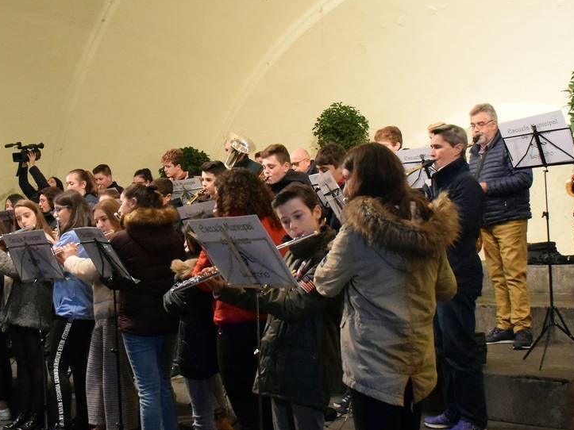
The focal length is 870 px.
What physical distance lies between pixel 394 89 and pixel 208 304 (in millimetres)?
7024

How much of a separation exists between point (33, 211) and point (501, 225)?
3.48 metres

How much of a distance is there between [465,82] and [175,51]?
4.52 meters

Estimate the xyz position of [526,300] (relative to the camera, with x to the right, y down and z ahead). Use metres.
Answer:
(1.75, 0.62, 6.48)

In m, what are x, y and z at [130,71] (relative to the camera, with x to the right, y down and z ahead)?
(-2.36, -2.18, 12.94)

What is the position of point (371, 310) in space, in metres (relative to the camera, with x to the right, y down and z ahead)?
(0.34, 0.39, 3.56)

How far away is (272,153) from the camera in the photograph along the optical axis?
245 inches

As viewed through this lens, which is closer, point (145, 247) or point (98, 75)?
point (145, 247)

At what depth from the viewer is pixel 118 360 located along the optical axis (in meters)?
4.99

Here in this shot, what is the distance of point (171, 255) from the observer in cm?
531

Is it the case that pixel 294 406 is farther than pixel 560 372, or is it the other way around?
pixel 560 372

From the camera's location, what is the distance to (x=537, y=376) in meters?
5.17

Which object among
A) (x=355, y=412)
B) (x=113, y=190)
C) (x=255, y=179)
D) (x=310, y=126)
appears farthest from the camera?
(x=310, y=126)

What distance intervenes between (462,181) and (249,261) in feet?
6.15

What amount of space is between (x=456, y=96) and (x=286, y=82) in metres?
2.87

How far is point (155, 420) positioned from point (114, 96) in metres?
8.53

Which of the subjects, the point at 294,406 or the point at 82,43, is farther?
the point at 82,43

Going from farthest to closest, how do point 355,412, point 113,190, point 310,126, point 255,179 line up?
1. point 310,126
2. point 113,190
3. point 255,179
4. point 355,412

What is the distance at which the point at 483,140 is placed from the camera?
6306 millimetres

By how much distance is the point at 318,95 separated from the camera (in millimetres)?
12232

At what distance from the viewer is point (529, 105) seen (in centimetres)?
1012

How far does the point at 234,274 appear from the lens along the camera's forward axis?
12.4 feet

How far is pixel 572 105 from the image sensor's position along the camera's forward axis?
9.13 m
